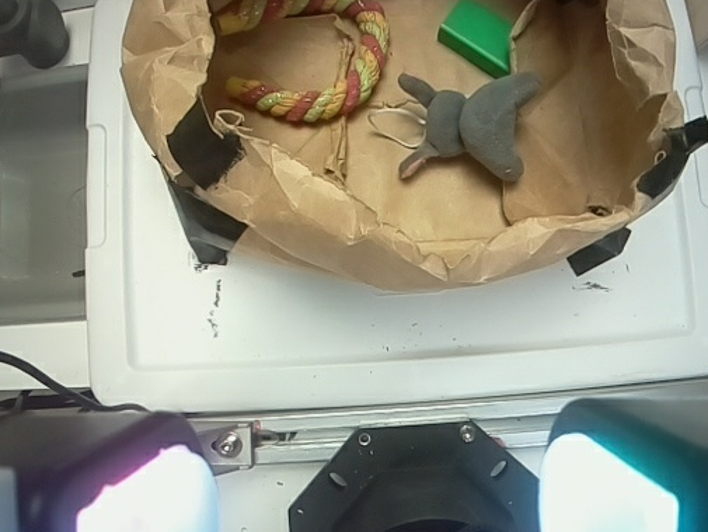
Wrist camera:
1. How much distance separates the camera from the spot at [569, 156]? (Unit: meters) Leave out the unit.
0.289
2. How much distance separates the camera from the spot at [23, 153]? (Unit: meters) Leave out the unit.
0.340
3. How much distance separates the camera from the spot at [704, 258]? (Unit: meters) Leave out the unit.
0.276
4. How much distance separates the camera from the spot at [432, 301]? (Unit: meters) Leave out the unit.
0.283
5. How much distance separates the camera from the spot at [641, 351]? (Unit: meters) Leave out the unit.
0.271
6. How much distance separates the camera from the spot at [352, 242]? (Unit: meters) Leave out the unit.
0.167
